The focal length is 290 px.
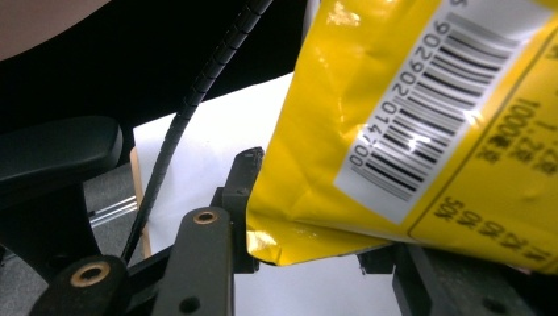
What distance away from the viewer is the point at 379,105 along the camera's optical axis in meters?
0.05

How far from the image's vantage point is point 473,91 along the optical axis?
0.152ft

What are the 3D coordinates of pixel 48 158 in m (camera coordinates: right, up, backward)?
(-0.204, -0.001, -0.251)

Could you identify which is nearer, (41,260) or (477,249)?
(477,249)

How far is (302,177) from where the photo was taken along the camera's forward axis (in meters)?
0.06

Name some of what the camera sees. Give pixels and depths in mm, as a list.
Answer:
- bag (407, 119): 51 mm

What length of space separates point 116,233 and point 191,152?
1.02 meters

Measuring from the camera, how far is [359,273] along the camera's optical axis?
0.21 m

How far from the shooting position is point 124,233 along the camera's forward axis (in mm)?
1139

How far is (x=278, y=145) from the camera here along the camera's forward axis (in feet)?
0.22

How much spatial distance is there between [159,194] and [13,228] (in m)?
0.14

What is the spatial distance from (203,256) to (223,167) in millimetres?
255

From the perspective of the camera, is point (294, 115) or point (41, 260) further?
point (41, 260)

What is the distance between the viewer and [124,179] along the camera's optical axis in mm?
1354

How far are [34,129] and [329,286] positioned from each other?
0.31 metres

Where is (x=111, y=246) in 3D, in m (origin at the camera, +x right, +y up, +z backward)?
(-0.650, -0.347, -1.104)

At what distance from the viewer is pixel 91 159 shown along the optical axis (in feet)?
0.83

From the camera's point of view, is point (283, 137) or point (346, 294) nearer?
point (283, 137)
